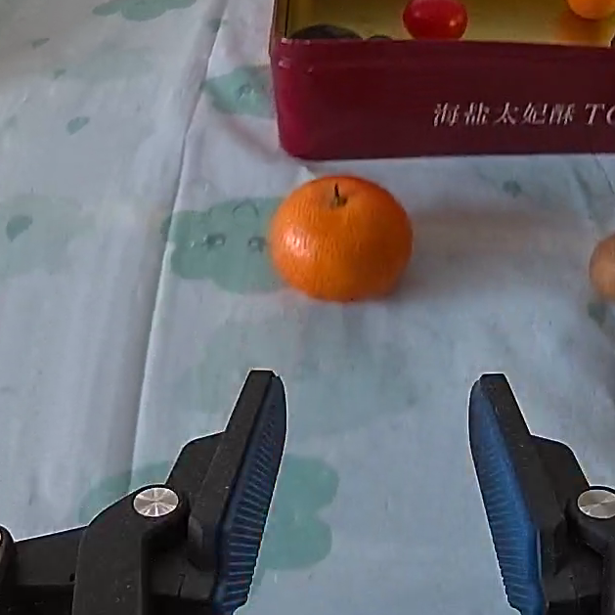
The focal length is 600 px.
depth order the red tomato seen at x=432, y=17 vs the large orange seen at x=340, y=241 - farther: the red tomato
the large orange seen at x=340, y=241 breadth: 0.042 m
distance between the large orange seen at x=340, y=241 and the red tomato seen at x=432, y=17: 0.149 m
